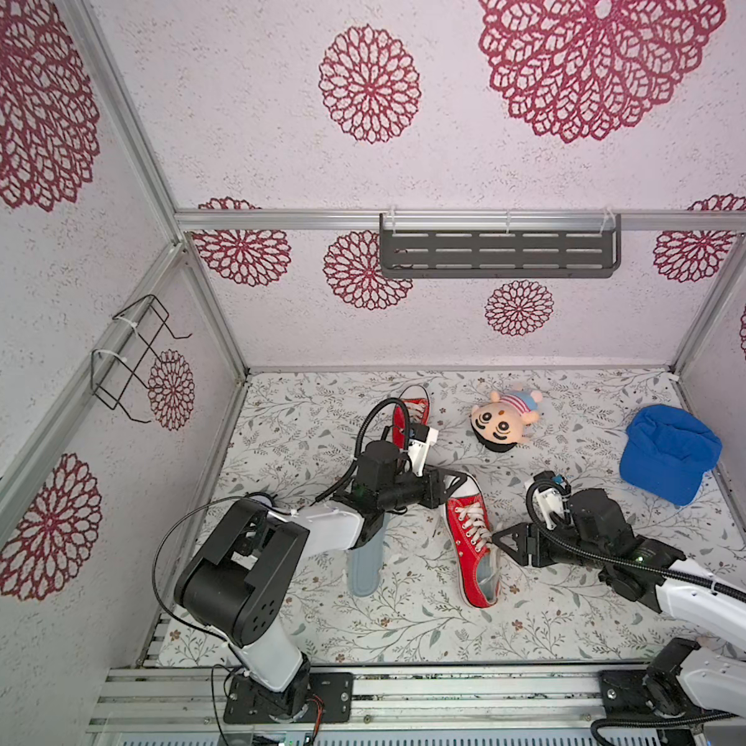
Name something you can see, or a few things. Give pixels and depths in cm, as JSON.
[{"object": "blue cap", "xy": [667, 454], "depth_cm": 102.3}, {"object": "plush doll head toy", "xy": [498, 424], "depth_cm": 101.7}]
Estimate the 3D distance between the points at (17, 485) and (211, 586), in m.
0.333
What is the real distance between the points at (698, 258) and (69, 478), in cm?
127.6
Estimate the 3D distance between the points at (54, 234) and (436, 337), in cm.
77.5
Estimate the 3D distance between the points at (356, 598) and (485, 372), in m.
0.652
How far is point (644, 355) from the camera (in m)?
1.259
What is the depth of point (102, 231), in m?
0.769
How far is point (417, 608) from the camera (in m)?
0.852
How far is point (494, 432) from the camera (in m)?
1.018
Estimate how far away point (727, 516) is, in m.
0.971
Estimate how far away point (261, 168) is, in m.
0.882
